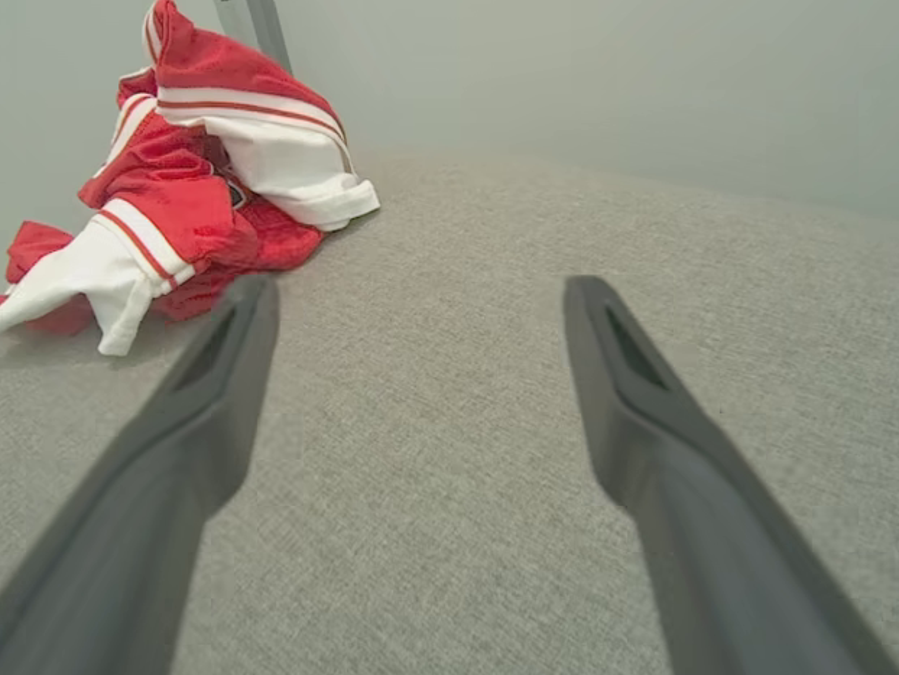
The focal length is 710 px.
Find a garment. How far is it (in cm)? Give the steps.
Location: (192, 184)
Edge pixels: (104, 354), (287, 73)
Size in the image = √((287 - 104)² + (354 - 73)²) = 335 px
Actual size ≈ 19.2 cm
Distance from the camera = focal length × actual size / size in the image = 710 × 19.2 / 335 = 40.7 cm
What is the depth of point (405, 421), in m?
0.29
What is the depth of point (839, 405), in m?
0.25
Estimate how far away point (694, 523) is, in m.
0.07
